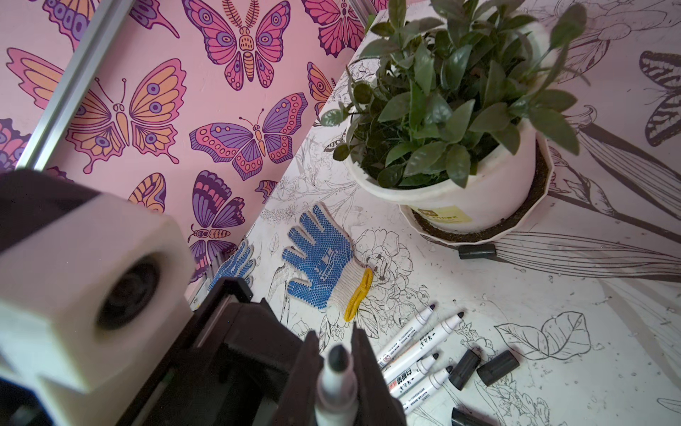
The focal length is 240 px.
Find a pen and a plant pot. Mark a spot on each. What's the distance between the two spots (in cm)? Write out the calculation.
Pen: at (337, 383), depth ≈ 6.7 cm
Plant pot: at (490, 192), depth ≈ 19.7 cm
Offset in the image plane ≈ 14.0 cm
Depth offset = 19.7 - 6.7 = 13.0 cm
Total distance = sqrt(offset in the image plane^2 + depth offset^2) = sqrt(14.0^2 + 13.0^2) = 19.1 cm
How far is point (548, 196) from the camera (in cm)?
24.1
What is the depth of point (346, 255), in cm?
37.0
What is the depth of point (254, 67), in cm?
54.9
